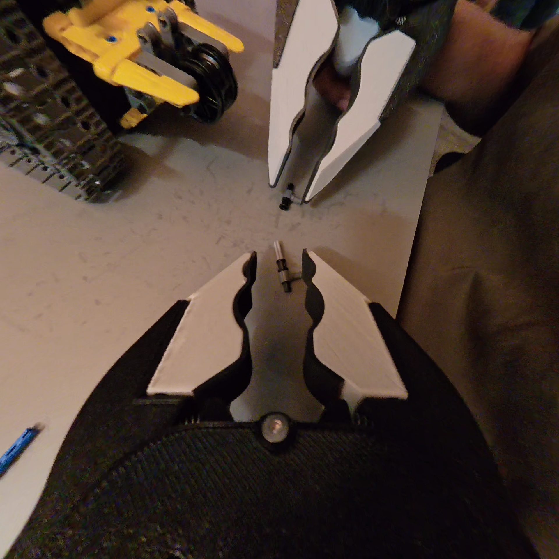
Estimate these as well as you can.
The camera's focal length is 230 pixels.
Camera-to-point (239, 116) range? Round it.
21 centimeters, roughly.

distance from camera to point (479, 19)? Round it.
21 centimeters, roughly.

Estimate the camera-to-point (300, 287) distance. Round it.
About 17 centimeters.

